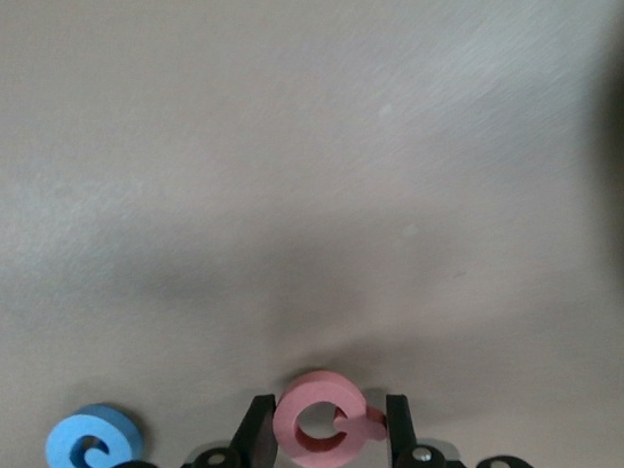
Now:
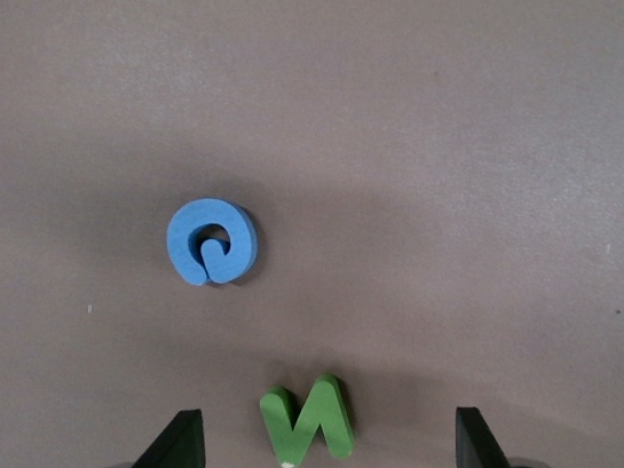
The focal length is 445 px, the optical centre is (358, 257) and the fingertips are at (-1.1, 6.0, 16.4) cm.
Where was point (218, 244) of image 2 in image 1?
[97, 450]
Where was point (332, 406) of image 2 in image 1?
out of view
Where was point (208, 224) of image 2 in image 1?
[82, 437]
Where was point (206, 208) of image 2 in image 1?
[76, 425]
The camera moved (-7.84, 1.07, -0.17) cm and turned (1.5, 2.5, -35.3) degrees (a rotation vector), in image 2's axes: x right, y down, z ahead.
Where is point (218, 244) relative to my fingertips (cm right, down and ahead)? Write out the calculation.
In image 1: (97, 450)
Lens distortion: small
Without the rotation = (97, 450) rotated by (-1.5, -2.5, 35.3) degrees = (-1, 269)
Parallax in x = -1 - 218 = -219 px
Pixels from centre = -1 - 358 = -359 px
Depth = (focal length × move right - pixels from centre × move ahead) / parallax = (445 × (-7.84) - (-359) × (-0.17)) / (-219) = (-3488.8 - 61.03) / (-219) = -3549.83 / (-219) = 16.2 cm
Right of the camera = (x - centre x) × depth / focal length = (218 - 358) × 16.2 / 445 = -5.1 cm
Down from the camera = (y - centre y) × depth / focal length = (244 - 257) × 16.2 / 445 = -0.5 cm
From the fingertips = (right, down, depth) - fingertips = (-5.1, -0.5, 16.2) - (-1.1, 6.0, 16.4) = (-4.0, -6.5, -0.2) cm
Would closing now pinch that exact spot? no
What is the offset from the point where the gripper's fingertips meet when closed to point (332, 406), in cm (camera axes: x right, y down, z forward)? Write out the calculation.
In image 1: out of view, so can't triangulate
Estimated depth ≈ 16.7 cm
Right of the camera = (x - centre x) × depth / focal length = (332 - 358) × 16.7 / 445 = -1.0 cm
Down from the camera = (y - centre y) × depth / focal length = (406 - 257) × 16.7 / 445 = 5.6 cm
From the fingertips = (right, down, depth) - fingertips = (-1.0, 5.6, 16.7) - (-1.1, 6.0, 16.4) = (0.1, -0.4, 0.3) cm
Would closing now pinch that exact spot? yes
